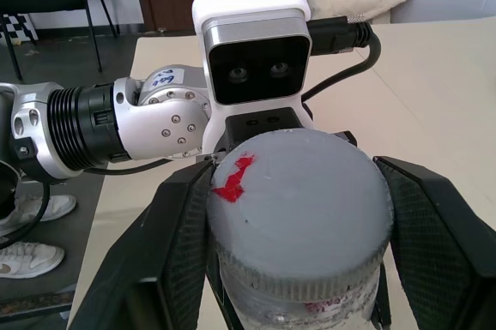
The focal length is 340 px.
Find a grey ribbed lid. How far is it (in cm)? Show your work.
Position in the image: (304, 234)
Edges: (210, 197), (390, 233)
Apparent size = sqrt((390 - 210)^2 + (233 - 197)^2) = 184 px
True size: about 4.5 cm
Depth = focal length * true size / apparent size = 340 * 4.5 / 184 = 8.3 cm
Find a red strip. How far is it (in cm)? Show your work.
Position in the image: (232, 191)
Edges: (223, 197), (254, 158)
Apparent size = sqrt((254 - 223)^2 + (197 - 158)^2) = 50 px
True size: about 1.3 cm
Depth = focal length * true size / apparent size = 340 * 1.3 / 50 = 8.8 cm
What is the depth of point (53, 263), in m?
0.945
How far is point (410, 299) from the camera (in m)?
0.080
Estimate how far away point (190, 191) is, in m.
0.079
